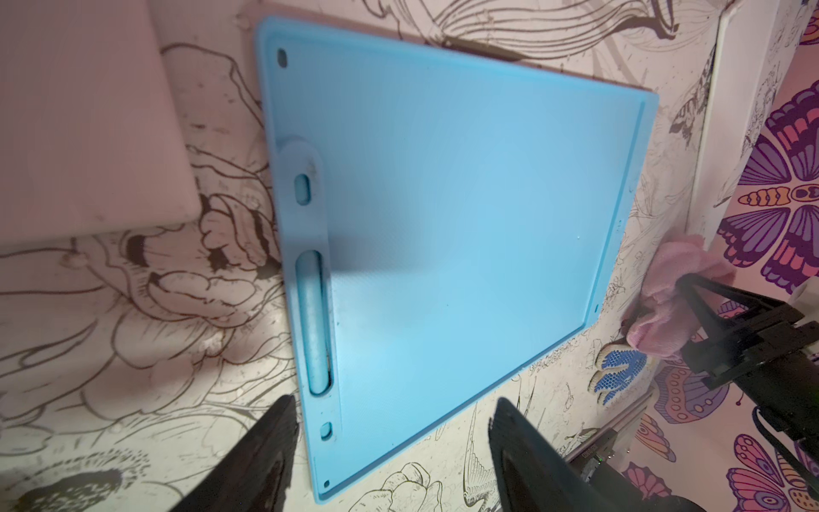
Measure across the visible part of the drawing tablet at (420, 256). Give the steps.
Real span ≈ 19.7 cm
Edges: (380, 463), (460, 53)
Span in the image = √((460 - 380)² + (463 - 53)²) = 418 px
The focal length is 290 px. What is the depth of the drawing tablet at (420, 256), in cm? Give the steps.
Depth = focal length · real span / span in the image = 290 · 19.7 / 418 = 13.7 cm
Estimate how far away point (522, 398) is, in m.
0.24
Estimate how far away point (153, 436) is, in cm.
9.6
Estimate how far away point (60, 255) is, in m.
0.07
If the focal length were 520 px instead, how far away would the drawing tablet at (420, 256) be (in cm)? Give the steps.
Depth = focal length · real span / span in the image = 520 · 19.7 / 418 = 24.5 cm
